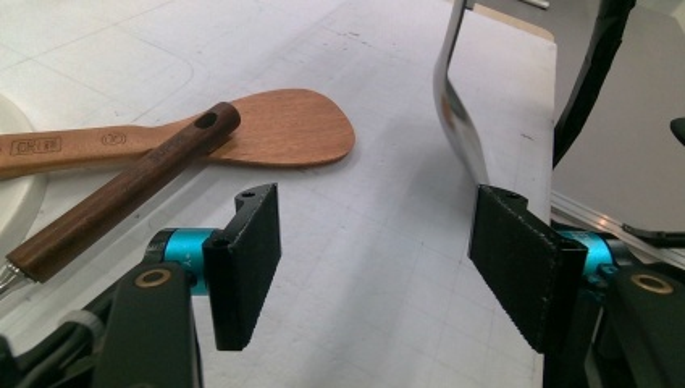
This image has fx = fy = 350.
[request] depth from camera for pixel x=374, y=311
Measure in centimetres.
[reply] 17.3 cm.
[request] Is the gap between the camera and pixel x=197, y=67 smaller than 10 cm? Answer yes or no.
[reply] No.
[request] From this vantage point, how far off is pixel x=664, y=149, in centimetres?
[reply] 154.0 cm.
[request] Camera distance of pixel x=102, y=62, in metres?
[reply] 0.258 m.
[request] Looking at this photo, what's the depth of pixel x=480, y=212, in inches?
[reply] 3.9 in.
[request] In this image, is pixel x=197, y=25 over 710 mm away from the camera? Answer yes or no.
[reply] No.
